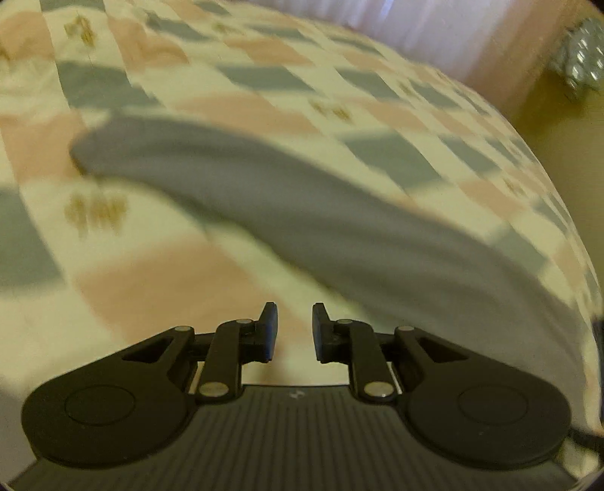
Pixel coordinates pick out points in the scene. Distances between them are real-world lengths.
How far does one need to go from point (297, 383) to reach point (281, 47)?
0.613 m

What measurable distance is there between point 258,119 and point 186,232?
0.202 m

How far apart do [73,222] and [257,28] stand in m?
0.612

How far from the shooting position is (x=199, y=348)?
3.44 inches

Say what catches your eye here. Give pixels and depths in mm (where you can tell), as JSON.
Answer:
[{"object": "yellowish floor", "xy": [558, 125]}, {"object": "grey garment", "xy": [302, 211], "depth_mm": 281}, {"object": "checked bedspread", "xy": [188, 279], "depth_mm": 215}]

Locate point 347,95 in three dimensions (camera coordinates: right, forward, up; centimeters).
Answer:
(9.3, 46.9, 26.9)

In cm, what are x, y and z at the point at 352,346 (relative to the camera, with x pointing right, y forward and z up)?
(1.8, 8.6, -3.4)

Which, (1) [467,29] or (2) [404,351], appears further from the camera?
(1) [467,29]

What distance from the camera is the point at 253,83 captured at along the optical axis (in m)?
0.403

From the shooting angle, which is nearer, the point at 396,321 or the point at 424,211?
the point at 396,321

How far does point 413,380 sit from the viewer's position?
70 mm

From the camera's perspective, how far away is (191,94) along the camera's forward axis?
35.3cm

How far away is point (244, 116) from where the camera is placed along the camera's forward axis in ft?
1.140

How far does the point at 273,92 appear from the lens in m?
0.404

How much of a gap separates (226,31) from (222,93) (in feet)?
0.923

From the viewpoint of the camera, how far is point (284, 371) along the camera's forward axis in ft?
0.671

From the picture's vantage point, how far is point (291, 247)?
25.6 centimetres

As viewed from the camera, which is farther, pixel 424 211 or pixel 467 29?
pixel 467 29
